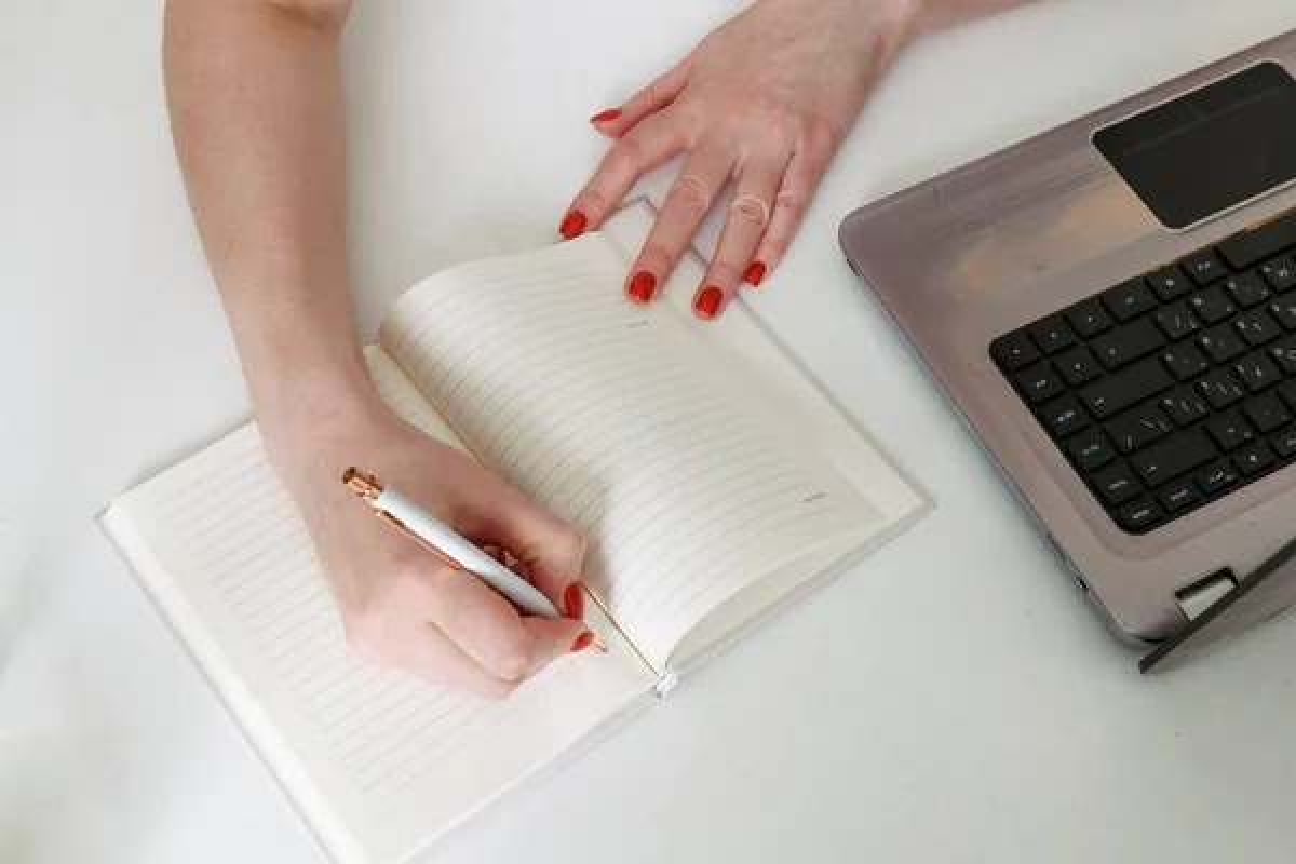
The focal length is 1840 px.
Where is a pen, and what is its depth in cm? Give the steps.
Pixel: (450, 545)
Opposite edges: (344, 474), (605, 651)
Apparent span = √((605 − 344)² + (651 − 474)²) = 315 px
Real span ≈ 13.0 cm
Depth = focal length × real span ÷ apparent span = 1840 × 13.0 ÷ 315 = 75.9 cm
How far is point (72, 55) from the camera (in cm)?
99.3
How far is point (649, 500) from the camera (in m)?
0.835
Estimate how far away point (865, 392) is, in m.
0.910
